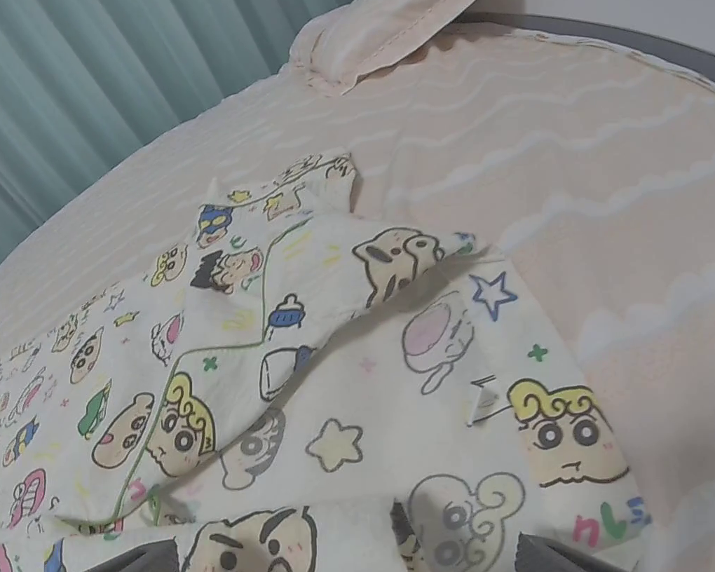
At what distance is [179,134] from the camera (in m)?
0.948

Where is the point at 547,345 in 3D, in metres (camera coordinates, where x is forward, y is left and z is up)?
(0.137, -0.077, -0.022)

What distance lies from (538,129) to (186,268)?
0.300 m

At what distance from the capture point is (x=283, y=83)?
2.672ft

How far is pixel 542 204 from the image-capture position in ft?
0.660

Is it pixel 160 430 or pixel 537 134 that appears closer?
pixel 160 430

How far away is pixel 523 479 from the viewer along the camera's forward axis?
10.2cm

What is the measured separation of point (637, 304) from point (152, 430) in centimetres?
23.0

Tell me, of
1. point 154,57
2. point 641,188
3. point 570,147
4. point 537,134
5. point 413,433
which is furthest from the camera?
point 154,57

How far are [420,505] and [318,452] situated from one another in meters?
0.047

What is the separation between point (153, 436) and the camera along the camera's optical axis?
145 millimetres

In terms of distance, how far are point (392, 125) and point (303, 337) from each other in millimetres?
289

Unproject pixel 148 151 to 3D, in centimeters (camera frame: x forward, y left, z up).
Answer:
(100.4, 62.3, 43.4)

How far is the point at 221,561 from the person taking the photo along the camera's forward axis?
0.082 m

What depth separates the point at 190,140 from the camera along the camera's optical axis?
0.782 meters

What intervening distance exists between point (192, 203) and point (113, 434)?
1.027 feet

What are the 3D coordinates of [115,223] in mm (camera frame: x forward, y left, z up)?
(544, 403, 121)

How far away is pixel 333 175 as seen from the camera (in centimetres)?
31.4

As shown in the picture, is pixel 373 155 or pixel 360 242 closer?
pixel 360 242

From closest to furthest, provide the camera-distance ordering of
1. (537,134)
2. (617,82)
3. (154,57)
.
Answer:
1. (537,134)
2. (617,82)
3. (154,57)

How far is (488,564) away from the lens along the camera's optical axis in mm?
86

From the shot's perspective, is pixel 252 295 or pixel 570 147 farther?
pixel 570 147

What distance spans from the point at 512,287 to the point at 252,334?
13.4 cm
